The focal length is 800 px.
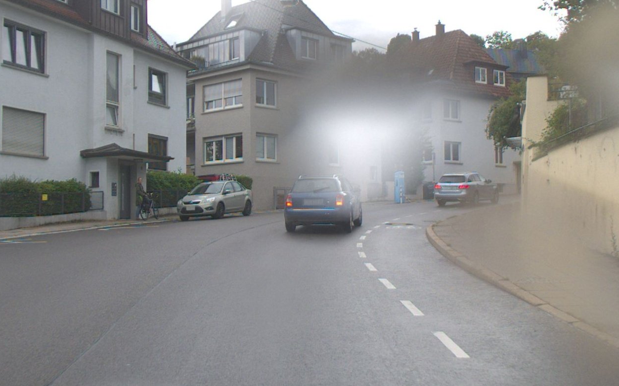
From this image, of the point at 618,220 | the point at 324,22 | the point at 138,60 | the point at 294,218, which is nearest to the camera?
the point at 618,220

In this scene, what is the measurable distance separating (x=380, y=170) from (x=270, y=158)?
1022 centimetres

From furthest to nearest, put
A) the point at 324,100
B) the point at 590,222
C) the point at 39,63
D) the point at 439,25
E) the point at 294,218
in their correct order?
the point at 439,25, the point at 324,100, the point at 39,63, the point at 294,218, the point at 590,222

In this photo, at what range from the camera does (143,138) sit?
36.2 meters

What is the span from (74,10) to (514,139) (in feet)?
60.3

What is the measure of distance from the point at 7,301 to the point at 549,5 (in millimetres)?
10970

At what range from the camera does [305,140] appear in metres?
48.4

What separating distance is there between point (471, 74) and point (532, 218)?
43751 millimetres

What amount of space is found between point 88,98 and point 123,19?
14.2 ft

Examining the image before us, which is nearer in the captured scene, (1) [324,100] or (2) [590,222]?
(2) [590,222]

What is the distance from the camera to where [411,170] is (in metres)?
54.6

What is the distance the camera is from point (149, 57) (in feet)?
121

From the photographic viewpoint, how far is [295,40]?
48675mm

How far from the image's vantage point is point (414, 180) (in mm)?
54638

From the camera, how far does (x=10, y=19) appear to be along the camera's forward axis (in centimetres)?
2813

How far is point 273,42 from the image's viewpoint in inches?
1906

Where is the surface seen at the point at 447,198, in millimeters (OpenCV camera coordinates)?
(6093, 233, 35498)

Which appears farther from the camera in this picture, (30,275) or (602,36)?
(602,36)

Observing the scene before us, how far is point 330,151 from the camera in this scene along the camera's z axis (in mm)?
50036

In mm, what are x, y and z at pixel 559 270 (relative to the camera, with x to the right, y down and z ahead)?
(3650, 1074, 11824)

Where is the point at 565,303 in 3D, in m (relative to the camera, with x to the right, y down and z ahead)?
(2.96, 1.22, 9.42)

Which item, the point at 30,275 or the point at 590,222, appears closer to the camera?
the point at 30,275

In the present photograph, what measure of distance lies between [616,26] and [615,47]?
349 millimetres
